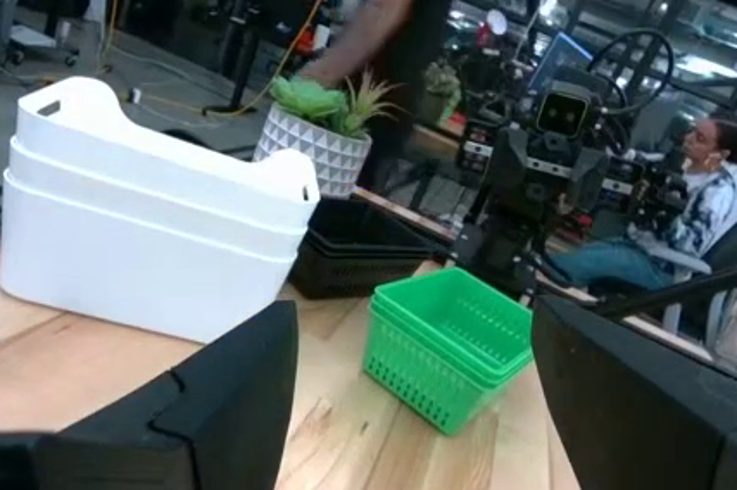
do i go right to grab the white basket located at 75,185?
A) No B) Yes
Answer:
A) No
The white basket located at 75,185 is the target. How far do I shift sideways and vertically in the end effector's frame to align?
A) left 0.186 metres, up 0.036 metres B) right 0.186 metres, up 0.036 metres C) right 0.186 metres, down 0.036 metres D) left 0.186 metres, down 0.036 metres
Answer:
D) left 0.186 metres, down 0.036 metres
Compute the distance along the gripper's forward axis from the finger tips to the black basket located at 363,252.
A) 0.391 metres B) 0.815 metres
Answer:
A) 0.391 metres
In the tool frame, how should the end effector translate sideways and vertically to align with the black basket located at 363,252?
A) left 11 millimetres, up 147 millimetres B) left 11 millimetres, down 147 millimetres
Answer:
B) left 11 millimetres, down 147 millimetres
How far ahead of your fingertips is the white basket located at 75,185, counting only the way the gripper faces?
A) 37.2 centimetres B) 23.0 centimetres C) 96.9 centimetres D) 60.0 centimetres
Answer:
B) 23.0 centimetres
